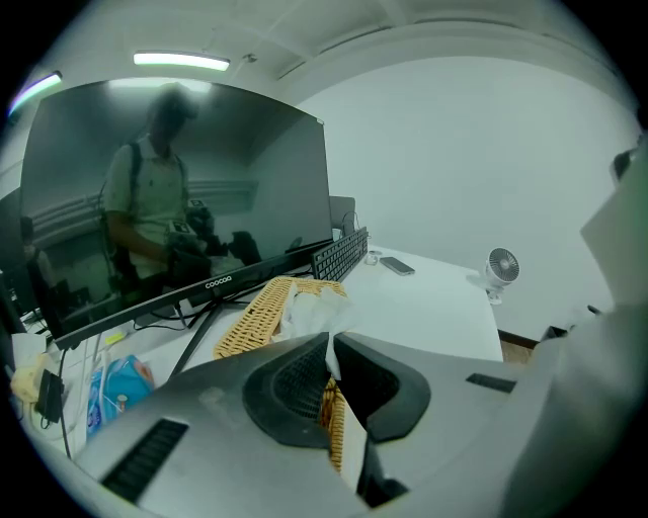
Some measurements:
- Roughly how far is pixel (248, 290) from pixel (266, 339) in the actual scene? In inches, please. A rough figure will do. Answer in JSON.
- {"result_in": 11}
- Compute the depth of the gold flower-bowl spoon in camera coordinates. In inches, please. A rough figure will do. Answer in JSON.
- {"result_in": null}
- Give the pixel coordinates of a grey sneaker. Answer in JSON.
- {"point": null}
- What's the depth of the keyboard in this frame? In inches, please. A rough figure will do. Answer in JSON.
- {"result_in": 16}
